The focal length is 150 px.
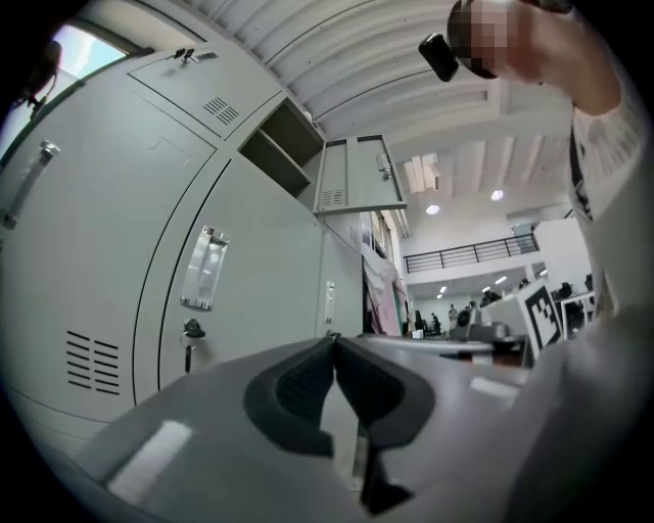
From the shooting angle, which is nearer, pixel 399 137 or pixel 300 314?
pixel 300 314

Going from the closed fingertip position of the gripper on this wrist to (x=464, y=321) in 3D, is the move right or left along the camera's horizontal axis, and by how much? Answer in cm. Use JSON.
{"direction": "right", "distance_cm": 13.4}

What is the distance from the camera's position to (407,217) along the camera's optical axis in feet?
18.965

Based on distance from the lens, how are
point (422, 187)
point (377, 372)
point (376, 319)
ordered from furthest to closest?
point (422, 187), point (376, 319), point (377, 372)

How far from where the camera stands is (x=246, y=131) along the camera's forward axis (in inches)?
10.01

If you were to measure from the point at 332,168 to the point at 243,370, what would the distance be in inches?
23.56

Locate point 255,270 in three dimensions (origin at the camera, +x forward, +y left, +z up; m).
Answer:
(0.239, 0.120, -0.015)

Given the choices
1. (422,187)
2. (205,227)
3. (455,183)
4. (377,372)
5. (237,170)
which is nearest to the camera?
(377,372)

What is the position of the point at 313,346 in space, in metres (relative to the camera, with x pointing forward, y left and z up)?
(0.093, 0.010, -0.056)

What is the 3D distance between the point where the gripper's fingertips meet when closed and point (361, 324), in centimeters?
48.3

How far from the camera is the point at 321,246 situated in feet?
1.378

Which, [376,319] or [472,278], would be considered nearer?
[376,319]

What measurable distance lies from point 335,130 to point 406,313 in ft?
6.417

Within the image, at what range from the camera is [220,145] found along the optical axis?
0.205 meters

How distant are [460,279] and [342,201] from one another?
6726 millimetres

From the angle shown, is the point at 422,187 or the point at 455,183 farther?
the point at 422,187

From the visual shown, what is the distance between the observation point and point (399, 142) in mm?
1196

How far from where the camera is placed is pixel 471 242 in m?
4.598

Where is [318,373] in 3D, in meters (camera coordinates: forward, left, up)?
(0.085, 0.007, -0.072)

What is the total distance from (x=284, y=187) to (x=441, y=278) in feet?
21.859

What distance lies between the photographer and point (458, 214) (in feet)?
15.432

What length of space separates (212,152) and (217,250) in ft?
0.577

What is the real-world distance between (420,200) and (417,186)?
0.694 m

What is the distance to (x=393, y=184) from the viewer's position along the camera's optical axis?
416mm

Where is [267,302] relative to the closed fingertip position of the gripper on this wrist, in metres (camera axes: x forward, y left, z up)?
(0.135, 0.112, -0.017)

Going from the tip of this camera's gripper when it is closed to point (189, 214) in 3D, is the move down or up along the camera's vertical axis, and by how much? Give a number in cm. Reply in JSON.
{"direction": "up", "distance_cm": 11.8}

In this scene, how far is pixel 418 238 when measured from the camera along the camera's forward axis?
6010 millimetres
